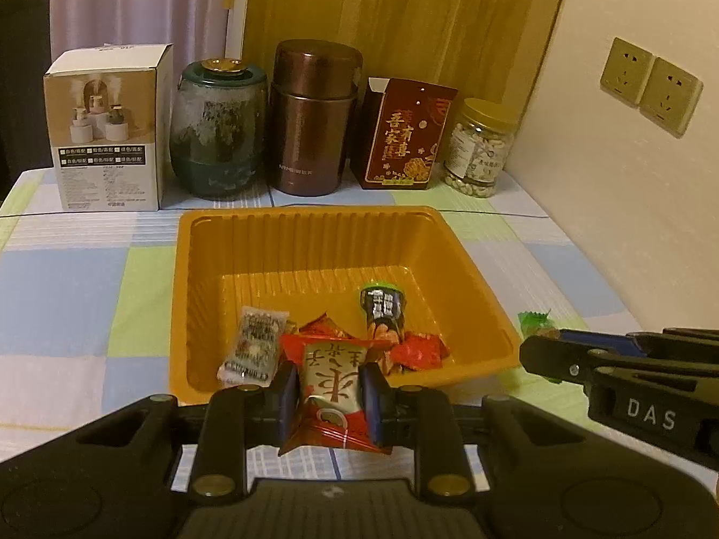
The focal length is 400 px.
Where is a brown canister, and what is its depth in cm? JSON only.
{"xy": [315, 121], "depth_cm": 46.7}
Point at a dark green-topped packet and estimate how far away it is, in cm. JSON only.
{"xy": [383, 307], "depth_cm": 37.6}
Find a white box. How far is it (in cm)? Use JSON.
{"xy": [109, 131], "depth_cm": 37.1}
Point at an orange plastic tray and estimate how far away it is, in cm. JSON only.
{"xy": [321, 234], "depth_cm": 40.8}
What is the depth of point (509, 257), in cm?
50.6
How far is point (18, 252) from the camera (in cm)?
35.8
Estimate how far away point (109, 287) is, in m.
0.355
